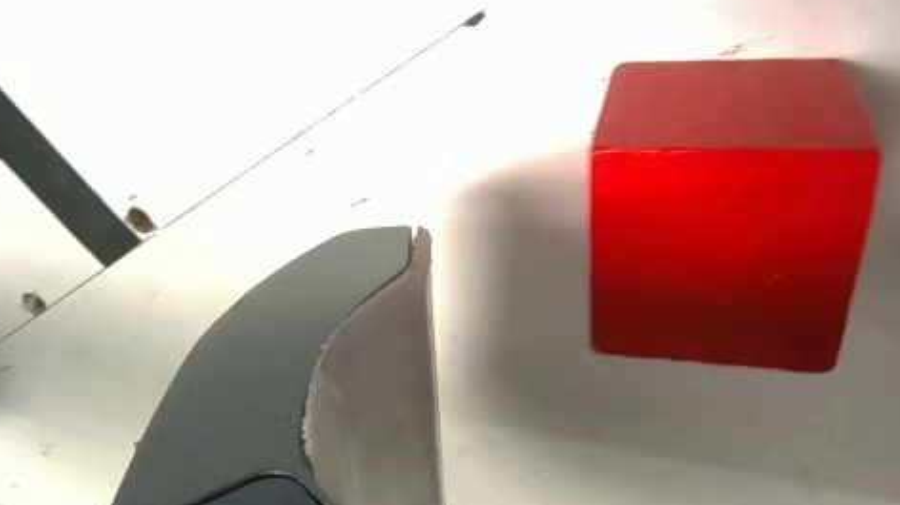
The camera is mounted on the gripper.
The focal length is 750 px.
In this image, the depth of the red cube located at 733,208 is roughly 10 centimetres.
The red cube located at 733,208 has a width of 4 centimetres.
